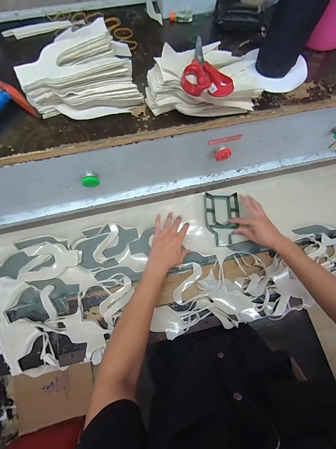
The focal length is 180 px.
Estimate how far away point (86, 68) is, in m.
0.301
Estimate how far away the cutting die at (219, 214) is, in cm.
60.2
